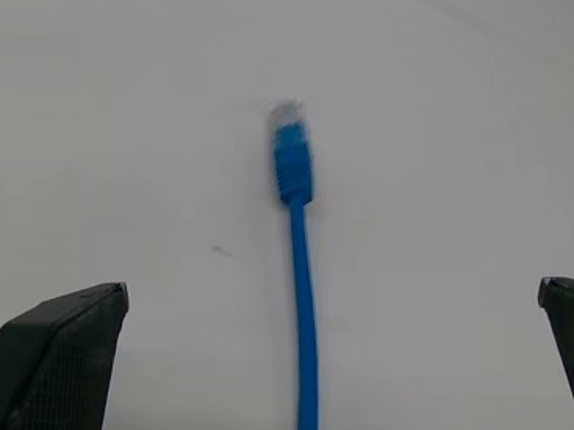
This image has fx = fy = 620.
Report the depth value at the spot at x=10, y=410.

approximately 6.1 cm

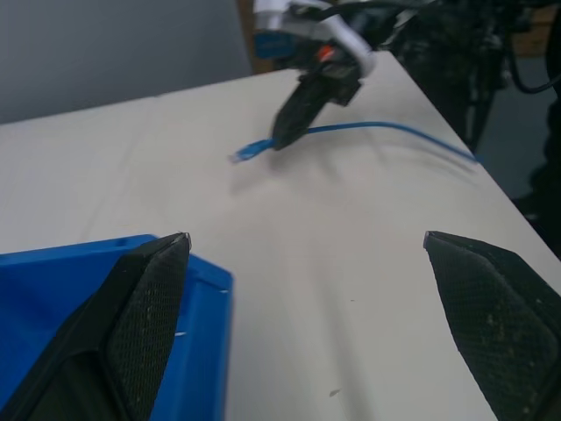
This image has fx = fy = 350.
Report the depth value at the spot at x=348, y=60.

approximately 27.3 cm

